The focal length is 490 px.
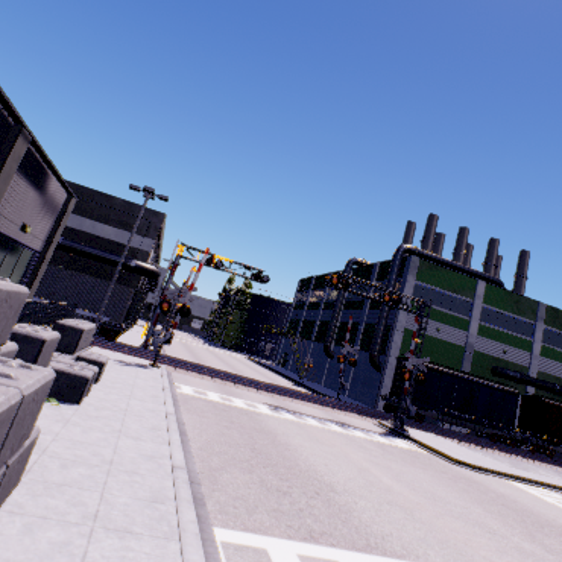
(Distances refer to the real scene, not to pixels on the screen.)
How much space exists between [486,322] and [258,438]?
3759cm

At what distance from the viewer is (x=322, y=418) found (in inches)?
1209

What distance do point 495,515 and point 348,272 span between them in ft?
149

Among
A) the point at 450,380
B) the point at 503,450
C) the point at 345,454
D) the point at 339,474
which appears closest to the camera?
the point at 339,474

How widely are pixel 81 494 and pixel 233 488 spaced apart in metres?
4.26

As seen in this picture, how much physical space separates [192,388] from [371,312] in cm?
2974

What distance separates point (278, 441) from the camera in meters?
19.6

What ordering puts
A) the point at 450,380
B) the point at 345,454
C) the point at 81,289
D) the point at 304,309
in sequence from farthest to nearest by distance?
1. the point at 304,309
2. the point at 450,380
3. the point at 81,289
4. the point at 345,454

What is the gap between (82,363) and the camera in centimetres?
1672

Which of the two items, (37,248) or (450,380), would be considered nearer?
(37,248)

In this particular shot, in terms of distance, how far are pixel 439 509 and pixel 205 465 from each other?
746 cm

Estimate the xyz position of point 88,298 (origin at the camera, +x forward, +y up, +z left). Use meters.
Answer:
(36.48, -0.93, 13.29)

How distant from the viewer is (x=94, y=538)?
7426 mm

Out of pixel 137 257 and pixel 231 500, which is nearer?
pixel 231 500

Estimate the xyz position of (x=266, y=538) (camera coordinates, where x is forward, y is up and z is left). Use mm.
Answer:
(9780, -4613, 173)

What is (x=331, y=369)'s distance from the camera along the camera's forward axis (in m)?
60.0

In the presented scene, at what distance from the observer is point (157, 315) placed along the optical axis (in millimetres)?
40792

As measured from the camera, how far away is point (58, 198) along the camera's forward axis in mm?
19069

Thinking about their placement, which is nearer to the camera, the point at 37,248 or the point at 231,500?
the point at 231,500

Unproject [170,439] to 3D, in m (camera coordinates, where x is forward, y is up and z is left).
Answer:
(13.91, -4.03, 2.77)

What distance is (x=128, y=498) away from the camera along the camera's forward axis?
9125mm

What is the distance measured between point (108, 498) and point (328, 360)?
53926mm

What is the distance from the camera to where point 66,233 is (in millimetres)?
40733
